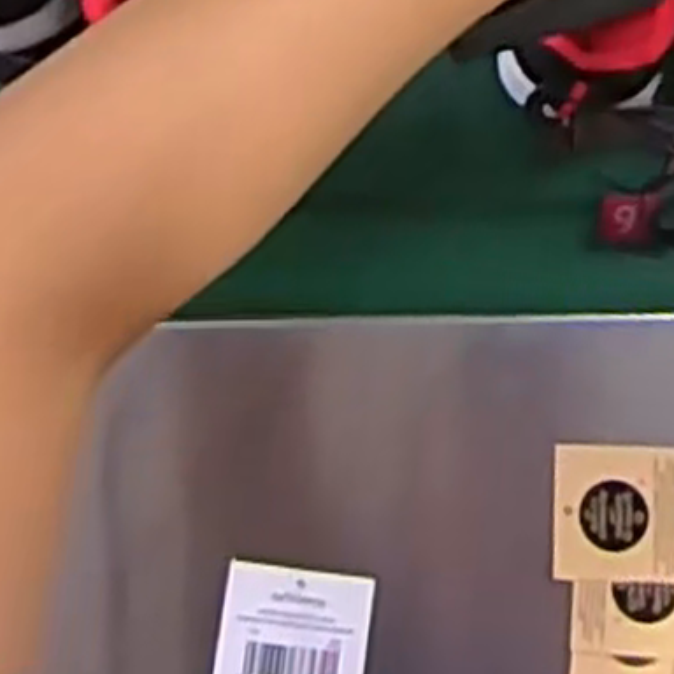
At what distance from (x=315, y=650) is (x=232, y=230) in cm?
21.1

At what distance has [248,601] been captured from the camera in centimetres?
47.9

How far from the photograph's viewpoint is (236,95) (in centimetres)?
29.1

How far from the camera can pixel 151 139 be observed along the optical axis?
0.286 m

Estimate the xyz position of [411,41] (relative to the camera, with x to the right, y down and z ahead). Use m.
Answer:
(0.017, -0.070, 0.317)

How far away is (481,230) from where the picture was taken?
1.576 ft

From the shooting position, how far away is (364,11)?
0.991 feet

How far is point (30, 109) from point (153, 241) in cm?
4.0

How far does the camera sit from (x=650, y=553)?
46.2 cm

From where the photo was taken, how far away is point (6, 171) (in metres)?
0.288

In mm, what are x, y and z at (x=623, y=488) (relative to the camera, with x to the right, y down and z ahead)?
(97, 51, 465)

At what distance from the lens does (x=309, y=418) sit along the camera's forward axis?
27.07 inches

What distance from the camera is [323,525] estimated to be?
0.729 meters

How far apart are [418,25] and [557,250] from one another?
0.183m

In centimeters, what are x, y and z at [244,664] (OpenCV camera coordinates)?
(-3.0, 10.8, 48.0)

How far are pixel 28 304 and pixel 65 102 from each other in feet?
0.157
